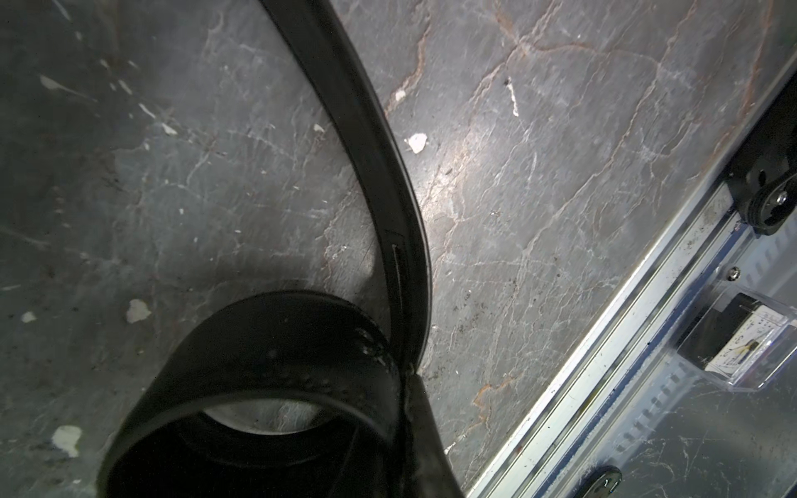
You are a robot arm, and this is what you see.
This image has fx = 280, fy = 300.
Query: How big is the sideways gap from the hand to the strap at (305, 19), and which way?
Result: left: 27 millimeters
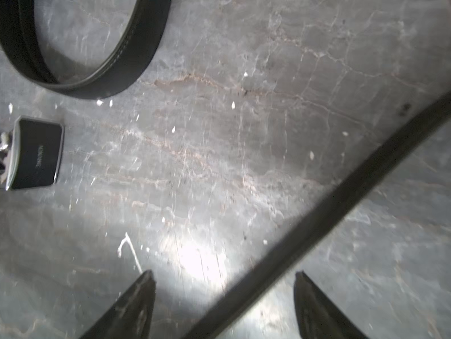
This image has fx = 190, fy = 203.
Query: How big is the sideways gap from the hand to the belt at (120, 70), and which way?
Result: left: 88 millimeters
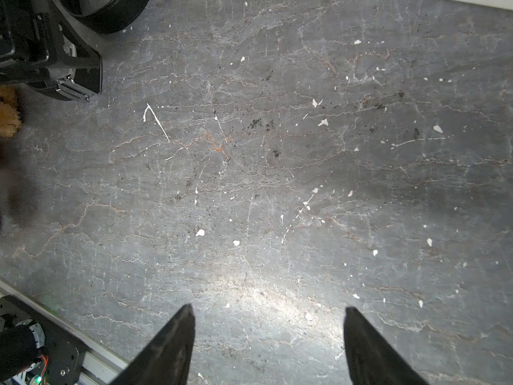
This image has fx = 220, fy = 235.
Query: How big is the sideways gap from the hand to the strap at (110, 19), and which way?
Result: left: 245 millimeters
